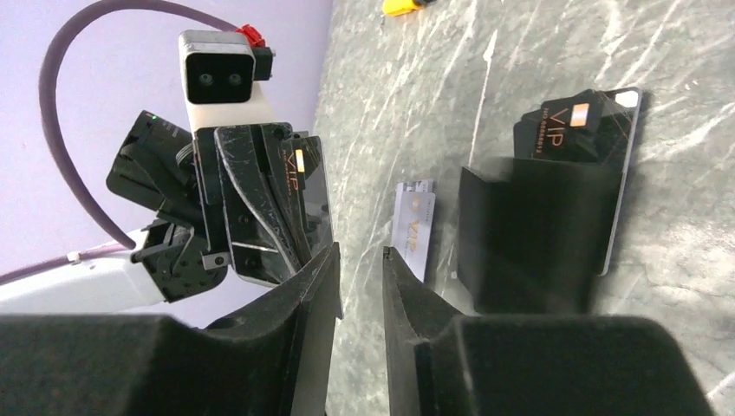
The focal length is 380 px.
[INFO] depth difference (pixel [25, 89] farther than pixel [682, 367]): 54.2 cm
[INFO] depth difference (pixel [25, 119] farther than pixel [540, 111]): 36.4 cm
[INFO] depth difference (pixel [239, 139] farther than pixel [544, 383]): 20.8 cm
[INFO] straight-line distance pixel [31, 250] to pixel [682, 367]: 83.1 cm
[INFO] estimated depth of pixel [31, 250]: 61.3 cm
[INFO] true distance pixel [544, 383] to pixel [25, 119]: 79.6 cm
